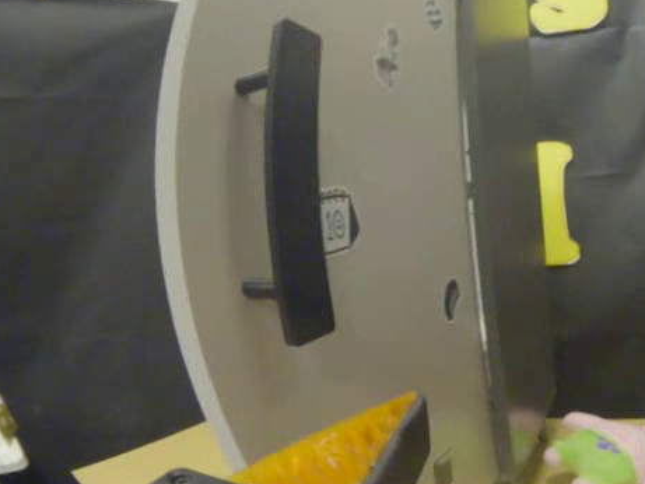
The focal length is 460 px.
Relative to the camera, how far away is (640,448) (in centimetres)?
47.7

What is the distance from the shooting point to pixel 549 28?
0.85 m

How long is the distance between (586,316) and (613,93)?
57.2 centimetres

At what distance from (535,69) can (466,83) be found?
55.0cm

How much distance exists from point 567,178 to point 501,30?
457 mm

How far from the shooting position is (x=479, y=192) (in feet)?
1.58

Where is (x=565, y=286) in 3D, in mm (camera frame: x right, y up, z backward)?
(509, -112, -869)

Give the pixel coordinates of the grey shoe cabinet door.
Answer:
(384, 176)

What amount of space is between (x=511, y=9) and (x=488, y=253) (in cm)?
45.9

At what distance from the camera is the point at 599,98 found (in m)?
0.80

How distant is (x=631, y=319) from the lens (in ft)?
2.56

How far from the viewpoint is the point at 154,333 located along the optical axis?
51.99 inches

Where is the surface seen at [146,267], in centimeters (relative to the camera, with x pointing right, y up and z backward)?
(-55.7, -8.5, -133.1)

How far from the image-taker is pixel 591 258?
2.720ft

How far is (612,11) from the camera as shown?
2.480ft
